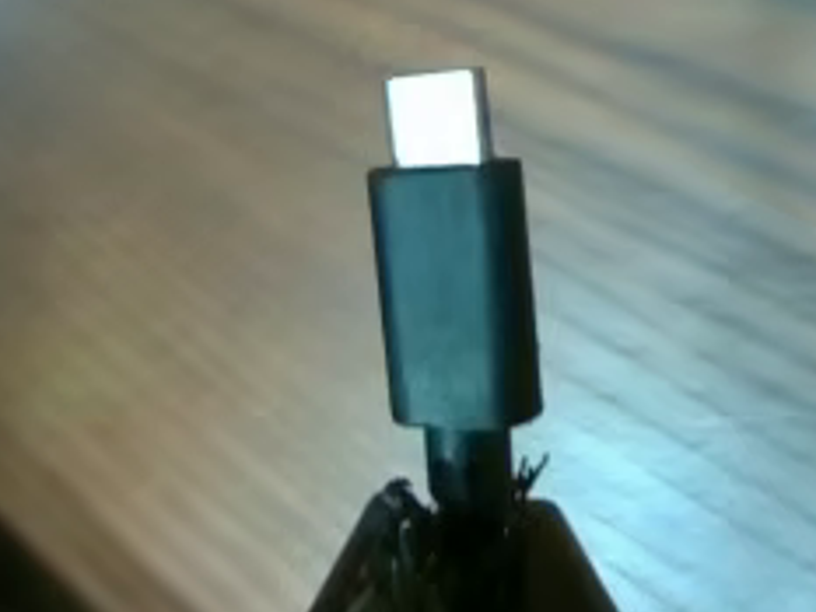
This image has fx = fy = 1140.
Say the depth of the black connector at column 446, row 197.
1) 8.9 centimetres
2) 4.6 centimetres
1)
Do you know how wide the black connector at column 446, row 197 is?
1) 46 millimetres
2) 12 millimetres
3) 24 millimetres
2)
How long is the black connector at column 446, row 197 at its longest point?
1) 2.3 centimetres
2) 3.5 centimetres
2)
